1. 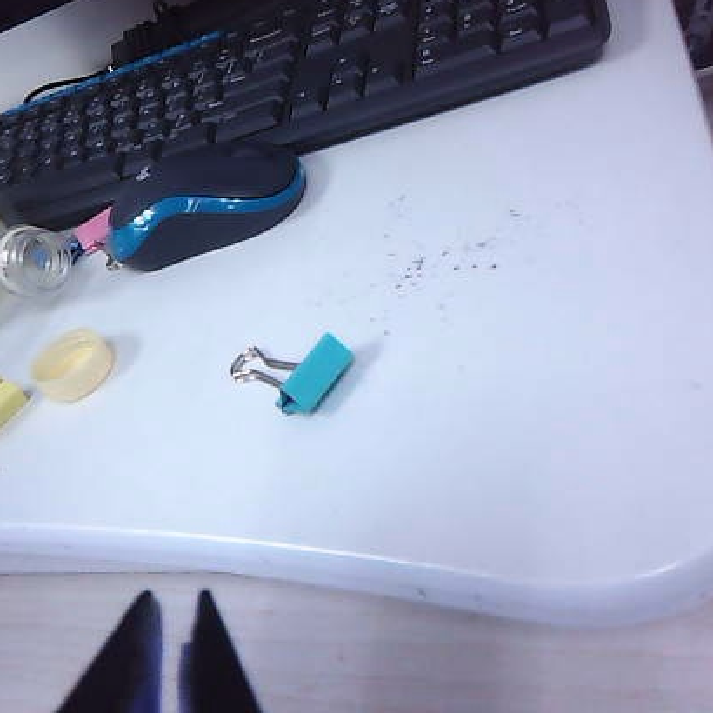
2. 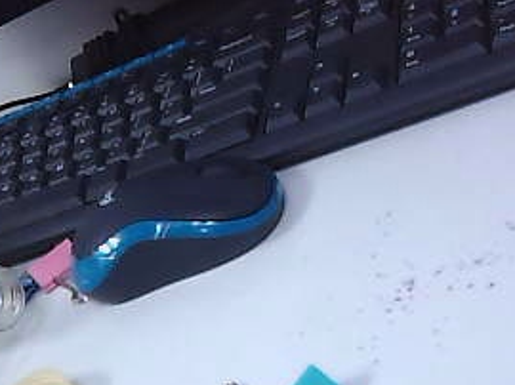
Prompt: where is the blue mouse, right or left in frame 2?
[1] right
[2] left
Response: [2] left

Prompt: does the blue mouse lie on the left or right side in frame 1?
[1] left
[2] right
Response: [1] left

